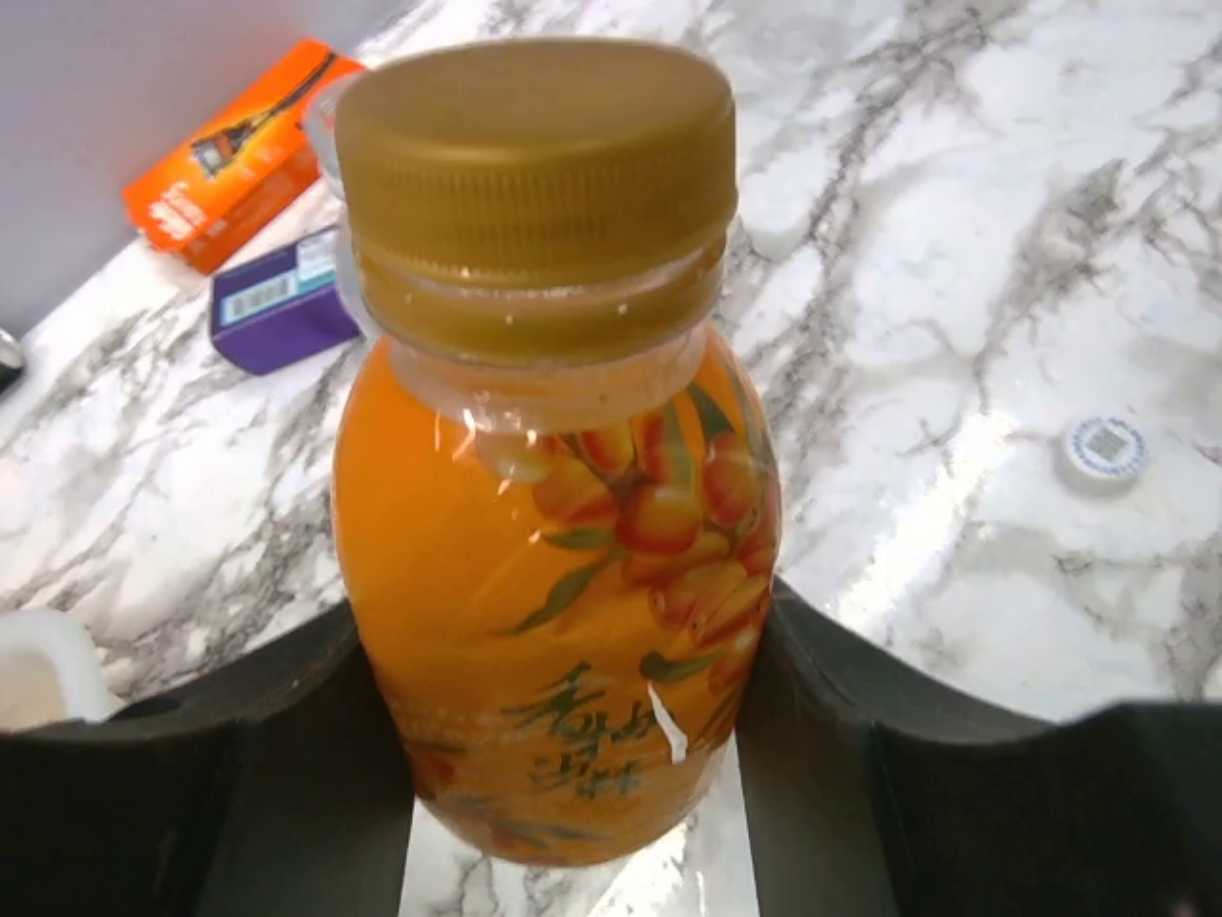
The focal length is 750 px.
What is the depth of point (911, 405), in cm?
32.1
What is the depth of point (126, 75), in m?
0.477
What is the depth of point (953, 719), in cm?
6.9
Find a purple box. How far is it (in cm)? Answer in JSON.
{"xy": [277, 310], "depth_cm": 39.4}
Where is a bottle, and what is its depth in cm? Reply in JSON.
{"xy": [558, 491], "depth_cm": 7.7}
